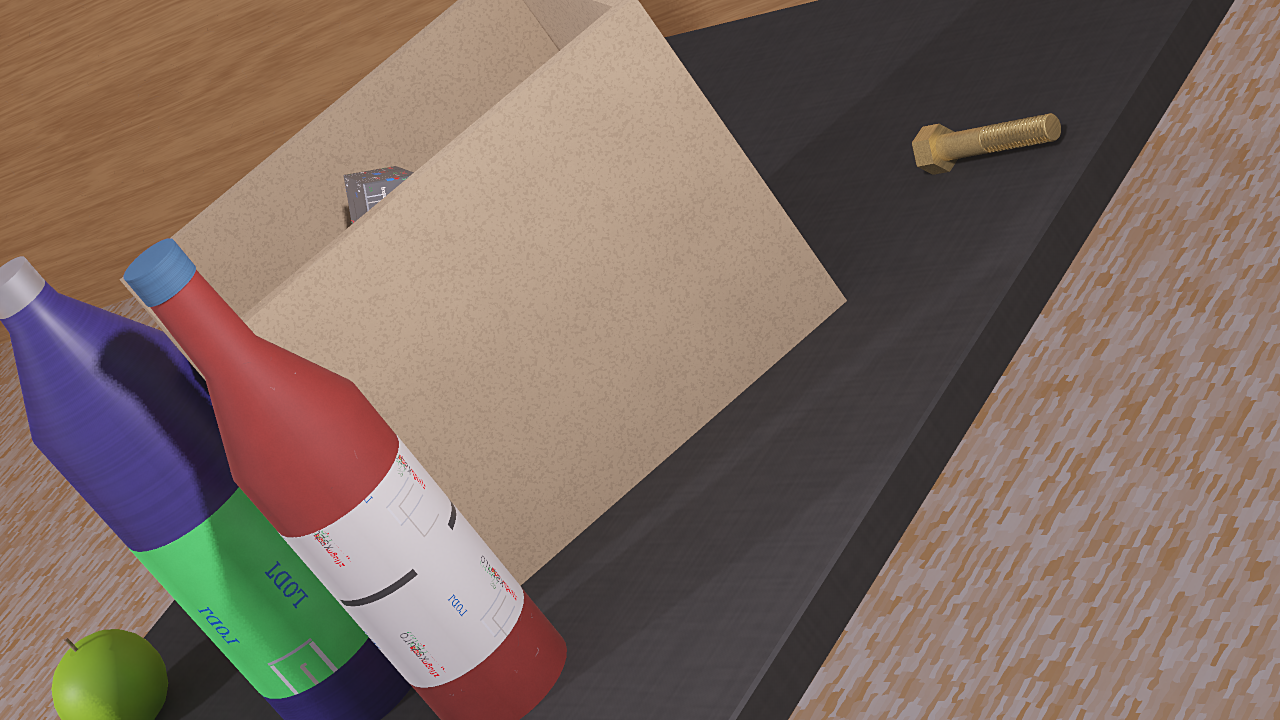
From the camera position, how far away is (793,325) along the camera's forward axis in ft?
4.79

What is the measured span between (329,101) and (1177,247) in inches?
78.11

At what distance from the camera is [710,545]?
53.24 inches

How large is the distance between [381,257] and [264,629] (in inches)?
8.15

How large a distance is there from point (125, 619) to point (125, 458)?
2.80m

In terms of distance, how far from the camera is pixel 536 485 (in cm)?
142.5

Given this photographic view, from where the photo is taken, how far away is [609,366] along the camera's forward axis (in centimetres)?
142.4

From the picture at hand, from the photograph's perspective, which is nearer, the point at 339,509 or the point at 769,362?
the point at 339,509

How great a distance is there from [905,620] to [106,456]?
5.410 ft

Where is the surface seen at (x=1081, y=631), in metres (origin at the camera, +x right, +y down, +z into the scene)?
(0.452, 0.278, 2.661)

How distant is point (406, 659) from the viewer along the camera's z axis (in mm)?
1314

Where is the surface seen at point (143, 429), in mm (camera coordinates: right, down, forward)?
(-252, 35, 1321)

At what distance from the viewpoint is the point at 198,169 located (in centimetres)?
490.7

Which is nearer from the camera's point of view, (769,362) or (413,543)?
(413,543)

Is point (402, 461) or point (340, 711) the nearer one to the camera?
point (402, 461)

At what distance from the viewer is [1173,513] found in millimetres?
2724

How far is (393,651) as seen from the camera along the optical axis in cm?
131.4
